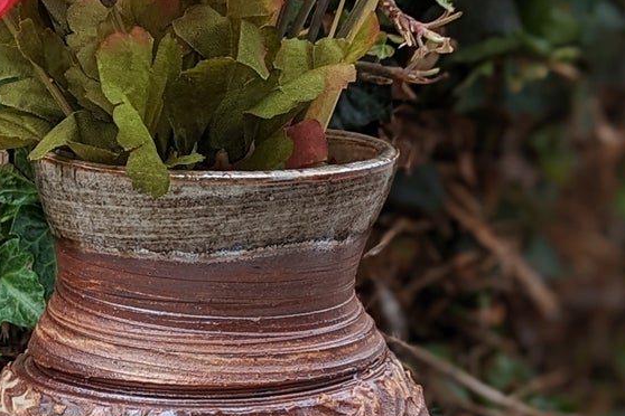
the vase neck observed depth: 82.8 centimeters.
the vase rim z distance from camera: 81.4 centimeters.
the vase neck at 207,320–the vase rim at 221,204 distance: 3.7 centimeters.
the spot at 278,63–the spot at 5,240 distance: 16.1 centimeters.
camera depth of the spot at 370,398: 83.9 centimeters.
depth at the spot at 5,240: 95.1 centimeters.
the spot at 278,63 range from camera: 82.2 centimeters.
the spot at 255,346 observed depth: 82.8 centimeters.
